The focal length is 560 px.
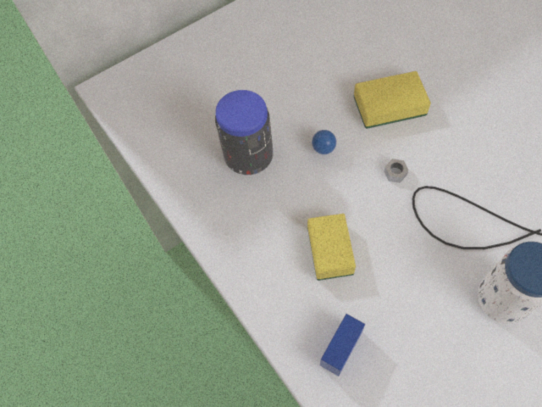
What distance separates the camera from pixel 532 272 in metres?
0.668

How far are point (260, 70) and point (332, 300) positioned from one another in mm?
430

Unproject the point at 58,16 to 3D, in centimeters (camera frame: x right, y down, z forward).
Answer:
(-33.2, -29.3, 90.7)

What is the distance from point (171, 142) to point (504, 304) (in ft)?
1.852

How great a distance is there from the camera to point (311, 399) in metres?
0.744

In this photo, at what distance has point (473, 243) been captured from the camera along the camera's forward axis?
0.828 meters

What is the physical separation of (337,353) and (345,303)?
9.3cm

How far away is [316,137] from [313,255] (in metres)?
0.195

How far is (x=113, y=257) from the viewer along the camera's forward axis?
1.739m

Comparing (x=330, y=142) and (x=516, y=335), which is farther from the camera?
(x=330, y=142)

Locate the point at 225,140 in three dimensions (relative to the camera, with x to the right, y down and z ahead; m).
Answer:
(-0.065, -0.091, 0.819)

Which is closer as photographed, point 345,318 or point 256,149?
point 345,318

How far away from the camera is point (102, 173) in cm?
187.2

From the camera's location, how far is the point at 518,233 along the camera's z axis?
83.1cm

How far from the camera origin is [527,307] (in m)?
0.694

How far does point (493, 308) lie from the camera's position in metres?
0.746
